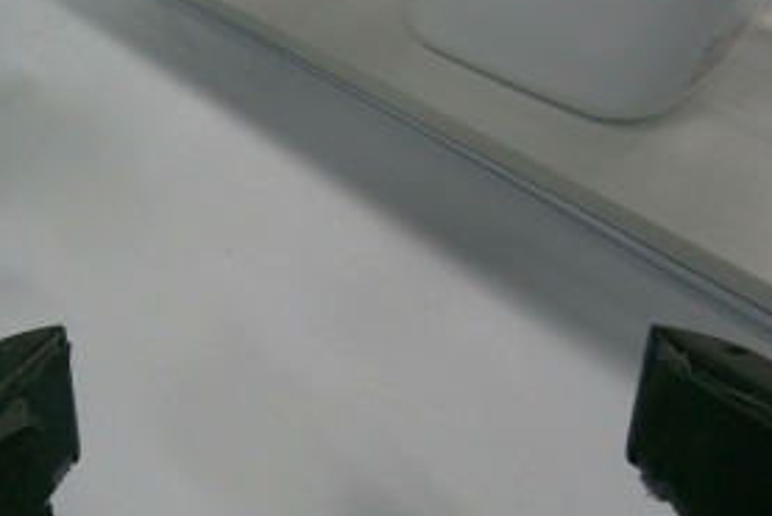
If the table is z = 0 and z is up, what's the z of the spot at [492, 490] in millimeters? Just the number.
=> 0
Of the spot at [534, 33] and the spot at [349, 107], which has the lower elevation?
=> spot at [349, 107]
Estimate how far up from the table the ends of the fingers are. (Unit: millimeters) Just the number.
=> 69
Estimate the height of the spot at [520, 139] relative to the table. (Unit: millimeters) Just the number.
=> 17
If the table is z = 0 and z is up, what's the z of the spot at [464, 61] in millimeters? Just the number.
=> 20
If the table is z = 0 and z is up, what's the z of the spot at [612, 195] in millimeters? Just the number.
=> 17
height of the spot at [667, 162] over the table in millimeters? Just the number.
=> 17
